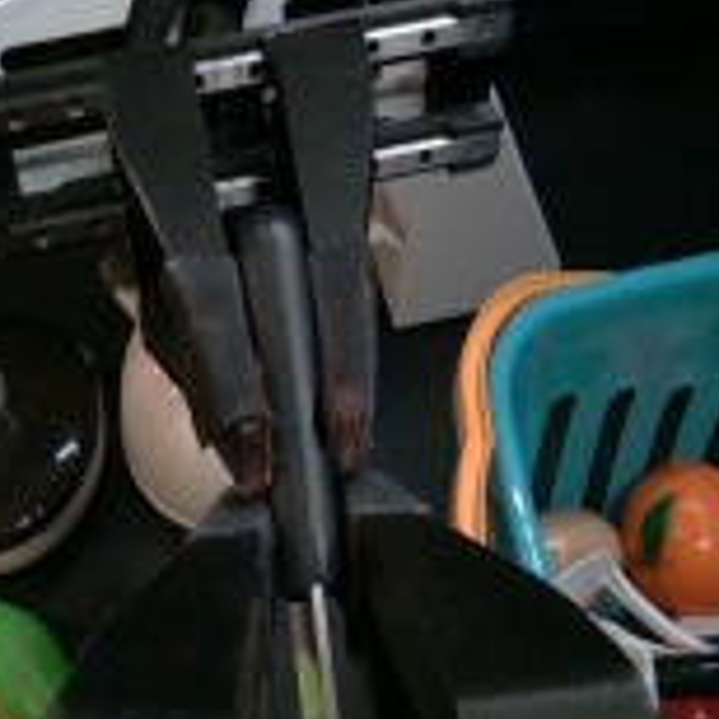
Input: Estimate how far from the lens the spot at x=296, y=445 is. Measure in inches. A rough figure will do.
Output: 5 in or so.
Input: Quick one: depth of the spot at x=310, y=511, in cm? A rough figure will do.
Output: About 12 cm from the camera.
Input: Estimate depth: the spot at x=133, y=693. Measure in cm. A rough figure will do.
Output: I'd say 7 cm.
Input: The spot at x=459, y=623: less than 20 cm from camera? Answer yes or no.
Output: Yes.
